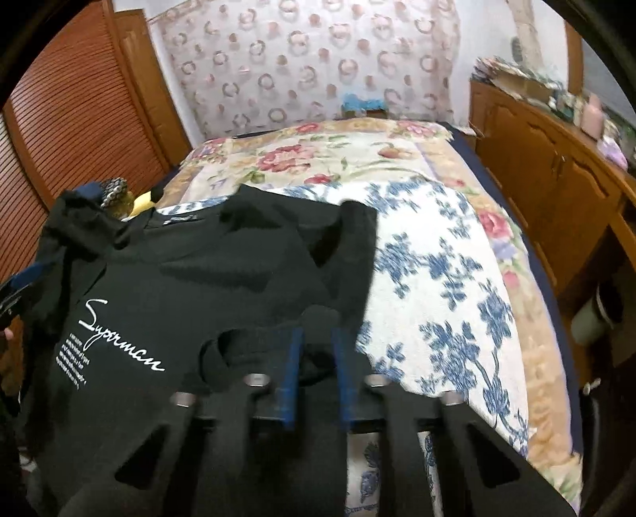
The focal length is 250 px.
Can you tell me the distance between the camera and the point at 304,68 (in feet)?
4.43

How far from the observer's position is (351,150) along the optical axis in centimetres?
92.6

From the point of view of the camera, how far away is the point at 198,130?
177.4cm

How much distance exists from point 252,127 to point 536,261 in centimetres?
201.0

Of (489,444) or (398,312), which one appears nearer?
(489,444)

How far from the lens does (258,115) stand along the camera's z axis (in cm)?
165.1

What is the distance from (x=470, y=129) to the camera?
55.41 inches

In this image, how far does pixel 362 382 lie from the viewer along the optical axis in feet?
0.26

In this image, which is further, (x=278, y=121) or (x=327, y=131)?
(x=278, y=121)

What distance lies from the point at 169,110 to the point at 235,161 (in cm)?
109.1

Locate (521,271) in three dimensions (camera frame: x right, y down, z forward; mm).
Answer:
(466, -1, 449)

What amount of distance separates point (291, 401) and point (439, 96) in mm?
1987

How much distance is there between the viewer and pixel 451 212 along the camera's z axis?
0.24 metres

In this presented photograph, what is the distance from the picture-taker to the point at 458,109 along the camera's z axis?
138.3 cm

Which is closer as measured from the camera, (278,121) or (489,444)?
(489,444)

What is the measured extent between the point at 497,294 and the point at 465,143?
110.4 cm

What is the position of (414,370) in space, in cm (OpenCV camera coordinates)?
(6.2, 6.4, 14.8)
